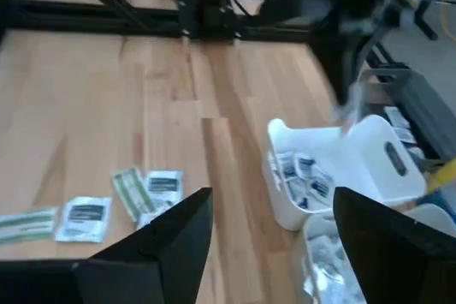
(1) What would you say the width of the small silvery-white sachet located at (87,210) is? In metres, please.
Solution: 0.05 m.
